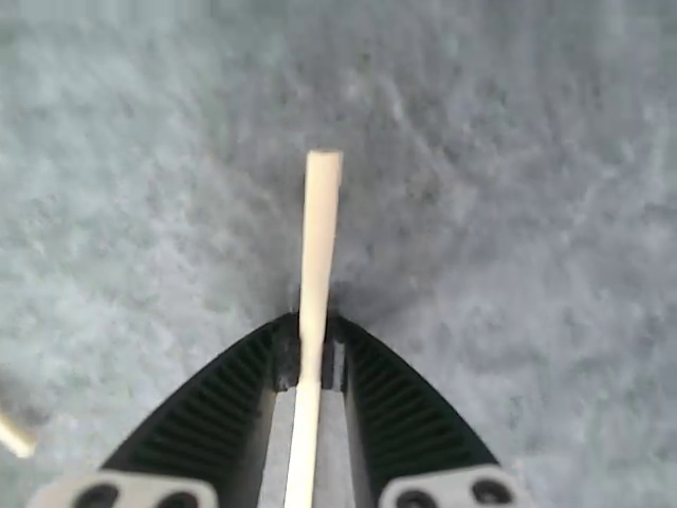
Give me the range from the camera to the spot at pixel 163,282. Roughly 12.7 cm.
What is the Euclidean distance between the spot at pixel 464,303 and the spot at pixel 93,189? Roughly 9.7 cm.
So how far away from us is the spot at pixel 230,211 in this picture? Roughly 11.6 cm.
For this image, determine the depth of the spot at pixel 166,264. Roughly 12.4 cm.
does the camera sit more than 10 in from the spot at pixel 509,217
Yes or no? No.
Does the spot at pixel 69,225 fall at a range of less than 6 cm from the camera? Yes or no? No.
